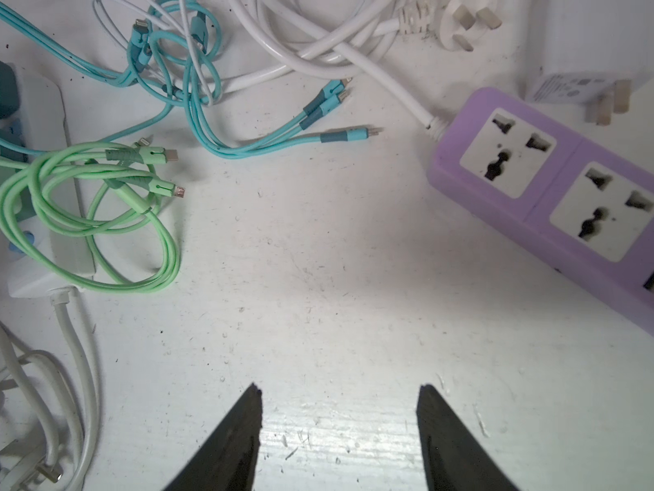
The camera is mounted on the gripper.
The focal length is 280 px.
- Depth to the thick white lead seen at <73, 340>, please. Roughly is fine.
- 24 centimetres.
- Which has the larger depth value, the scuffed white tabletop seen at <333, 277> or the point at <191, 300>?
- The point at <191, 300>.
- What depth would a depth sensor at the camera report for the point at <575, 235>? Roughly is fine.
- 12 centimetres.
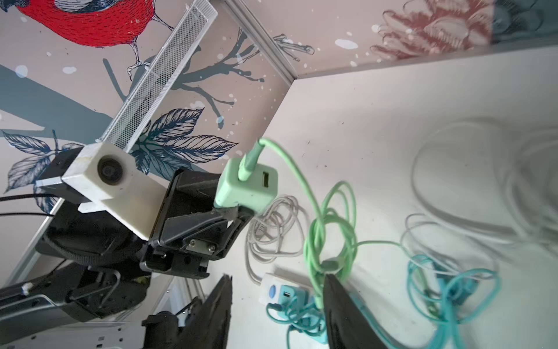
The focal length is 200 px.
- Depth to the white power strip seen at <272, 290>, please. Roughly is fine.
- 37 centimetres.
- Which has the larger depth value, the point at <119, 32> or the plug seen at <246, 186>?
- The point at <119, 32>.
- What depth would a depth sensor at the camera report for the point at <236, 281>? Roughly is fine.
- 49 centimetres.
